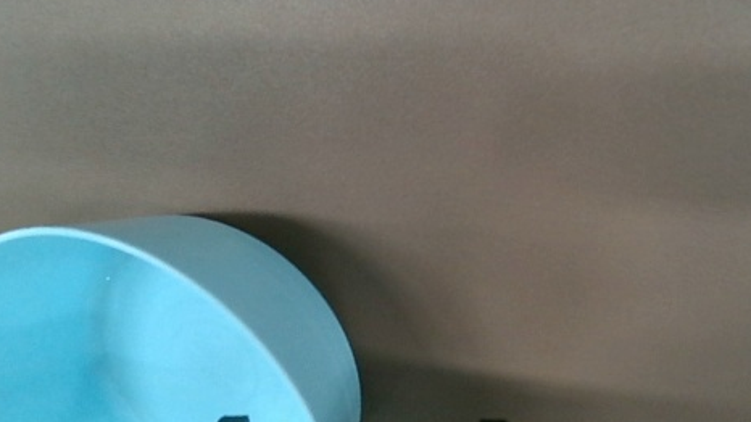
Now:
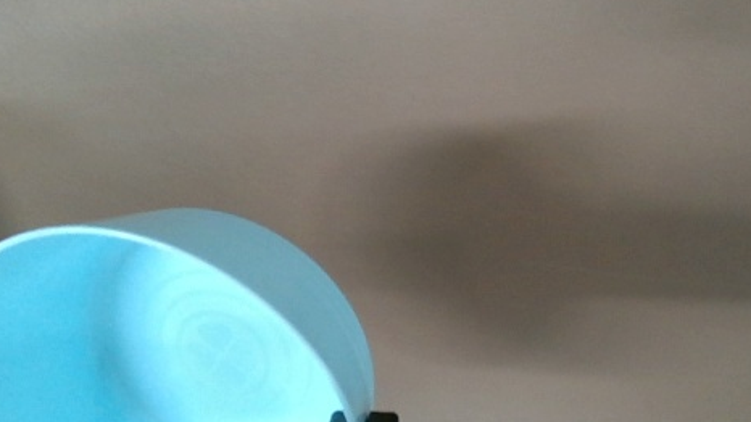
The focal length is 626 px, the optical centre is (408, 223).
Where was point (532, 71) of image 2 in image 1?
out of view
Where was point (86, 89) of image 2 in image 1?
out of view
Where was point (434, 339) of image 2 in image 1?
out of view
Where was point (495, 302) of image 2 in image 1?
out of view
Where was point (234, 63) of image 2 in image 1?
out of view
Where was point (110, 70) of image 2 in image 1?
out of view
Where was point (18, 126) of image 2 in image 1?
out of view
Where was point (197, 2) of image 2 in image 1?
out of view
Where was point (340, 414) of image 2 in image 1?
on the gripper
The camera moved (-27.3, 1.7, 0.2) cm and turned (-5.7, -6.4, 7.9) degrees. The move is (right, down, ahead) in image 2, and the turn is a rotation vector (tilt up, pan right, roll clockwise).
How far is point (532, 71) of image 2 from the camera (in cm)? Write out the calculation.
In image 1: out of view, so can't triangulate
Depth by eye ≈ 23.7 cm
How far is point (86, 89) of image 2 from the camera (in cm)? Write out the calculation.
In image 1: out of view, so can't triangulate
Depth by eye ≈ 31.2 cm
